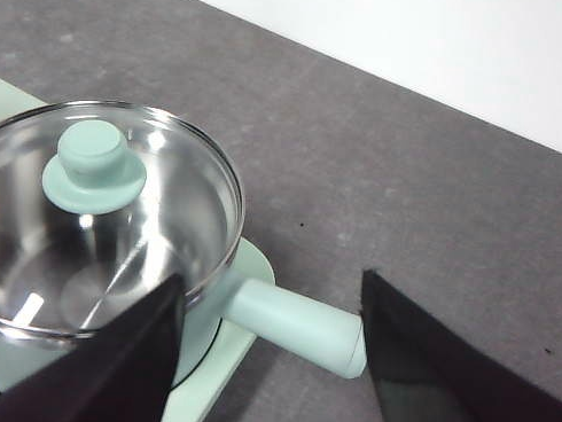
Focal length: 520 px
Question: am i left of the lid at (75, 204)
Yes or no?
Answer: No

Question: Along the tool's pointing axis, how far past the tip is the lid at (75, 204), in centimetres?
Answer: 12.4 centimetres forward.

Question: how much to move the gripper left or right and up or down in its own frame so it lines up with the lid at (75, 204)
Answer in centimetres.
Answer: 9.6 centimetres left, then 3.7 centimetres down.

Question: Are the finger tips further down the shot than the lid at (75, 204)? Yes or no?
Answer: Yes.

